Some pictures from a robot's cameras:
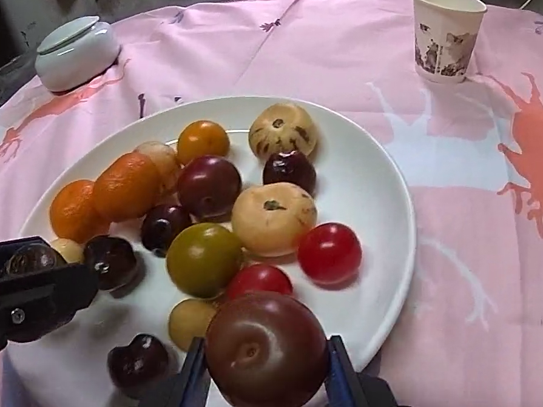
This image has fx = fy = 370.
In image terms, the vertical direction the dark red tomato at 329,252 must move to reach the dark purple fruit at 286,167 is up.
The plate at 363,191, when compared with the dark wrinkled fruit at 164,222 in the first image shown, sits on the right.
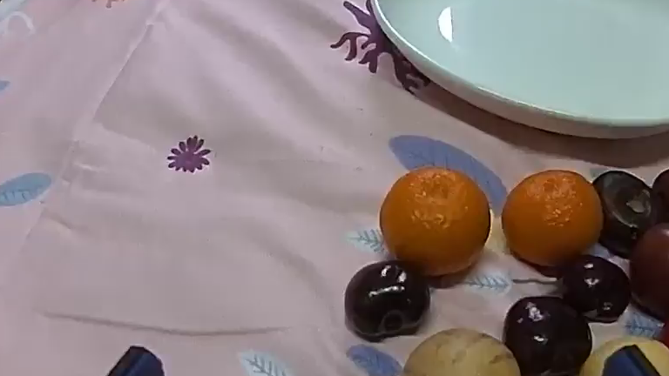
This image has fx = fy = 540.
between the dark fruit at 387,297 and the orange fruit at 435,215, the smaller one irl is the dark fruit.
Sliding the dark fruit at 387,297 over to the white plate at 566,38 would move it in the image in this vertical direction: up.
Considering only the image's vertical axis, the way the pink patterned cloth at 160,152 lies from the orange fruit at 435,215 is up.
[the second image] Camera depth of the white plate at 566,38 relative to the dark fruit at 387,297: farther.
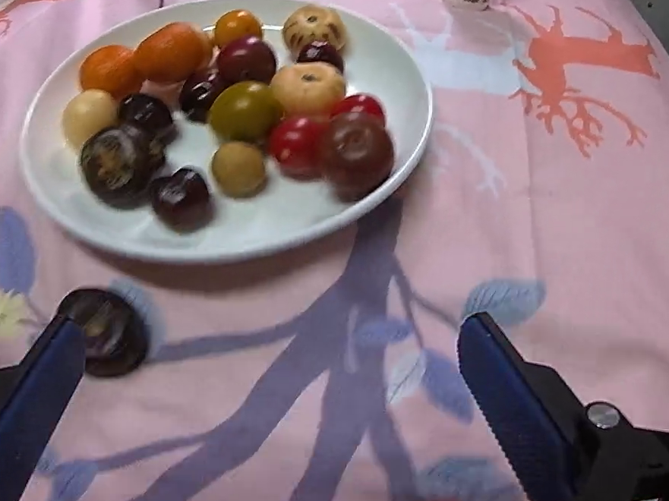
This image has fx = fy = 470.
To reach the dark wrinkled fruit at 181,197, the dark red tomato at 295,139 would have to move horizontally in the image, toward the left.
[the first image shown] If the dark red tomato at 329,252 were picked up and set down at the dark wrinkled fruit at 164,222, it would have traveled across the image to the left.
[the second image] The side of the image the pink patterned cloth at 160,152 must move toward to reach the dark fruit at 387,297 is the right.
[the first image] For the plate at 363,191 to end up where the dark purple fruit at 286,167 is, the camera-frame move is 2 inches to the left, 1 inch up and 0 inches forward.
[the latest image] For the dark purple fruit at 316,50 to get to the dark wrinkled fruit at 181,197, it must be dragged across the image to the left.
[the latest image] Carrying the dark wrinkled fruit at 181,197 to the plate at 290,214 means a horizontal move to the right in the frame.
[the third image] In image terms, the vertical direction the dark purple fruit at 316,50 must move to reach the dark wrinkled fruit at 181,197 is down.
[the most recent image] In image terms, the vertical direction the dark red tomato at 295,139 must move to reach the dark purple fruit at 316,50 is up.
